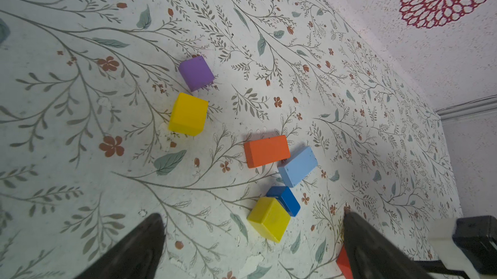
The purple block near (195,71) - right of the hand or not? No
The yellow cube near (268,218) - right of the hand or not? Yes
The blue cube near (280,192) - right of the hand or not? Yes
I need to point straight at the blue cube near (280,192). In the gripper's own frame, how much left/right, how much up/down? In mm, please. 30 right, then 88 down
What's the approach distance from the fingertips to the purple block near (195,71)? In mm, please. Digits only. 154
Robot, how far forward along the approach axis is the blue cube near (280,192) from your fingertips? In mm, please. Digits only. 99
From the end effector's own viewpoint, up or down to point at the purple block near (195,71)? up
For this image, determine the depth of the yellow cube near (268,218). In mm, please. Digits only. 199
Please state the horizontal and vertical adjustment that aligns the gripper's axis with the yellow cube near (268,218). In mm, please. 15 right, then 92 down
